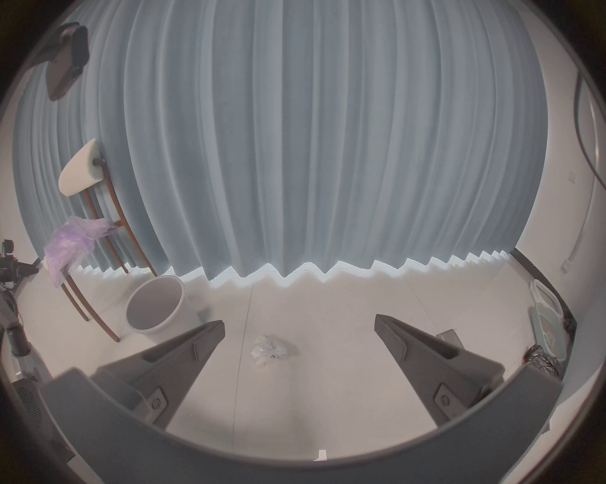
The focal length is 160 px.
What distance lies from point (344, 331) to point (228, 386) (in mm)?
451

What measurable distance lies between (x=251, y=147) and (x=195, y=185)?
0.845ft

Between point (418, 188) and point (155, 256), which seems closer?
point (418, 188)

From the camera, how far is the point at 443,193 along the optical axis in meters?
0.558

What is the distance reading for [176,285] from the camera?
1.530 feet

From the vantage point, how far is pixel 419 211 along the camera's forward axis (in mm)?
609

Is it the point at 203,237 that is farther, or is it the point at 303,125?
the point at 203,237

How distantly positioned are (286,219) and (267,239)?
155 mm

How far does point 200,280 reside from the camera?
2.515ft

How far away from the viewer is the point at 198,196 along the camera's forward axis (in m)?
0.557

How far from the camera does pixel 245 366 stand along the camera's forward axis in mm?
453

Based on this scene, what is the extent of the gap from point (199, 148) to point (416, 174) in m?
0.820

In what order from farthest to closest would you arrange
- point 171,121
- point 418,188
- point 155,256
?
point 155,256 > point 418,188 > point 171,121

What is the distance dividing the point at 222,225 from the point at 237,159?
257 mm

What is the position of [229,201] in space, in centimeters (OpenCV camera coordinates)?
(-26.2, -15.1, 54.7)

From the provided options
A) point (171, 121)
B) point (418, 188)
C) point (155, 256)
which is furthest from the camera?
point (155, 256)

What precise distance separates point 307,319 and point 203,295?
1.647 ft

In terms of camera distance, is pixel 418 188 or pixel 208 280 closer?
pixel 418 188

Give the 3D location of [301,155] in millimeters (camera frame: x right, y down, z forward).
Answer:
(-3, -292, 506)

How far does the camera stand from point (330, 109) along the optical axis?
411 mm

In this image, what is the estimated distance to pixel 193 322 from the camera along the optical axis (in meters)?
0.455

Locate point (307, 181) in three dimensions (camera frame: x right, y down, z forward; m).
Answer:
(0.020, -0.226, 0.572)

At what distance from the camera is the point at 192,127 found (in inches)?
17.00
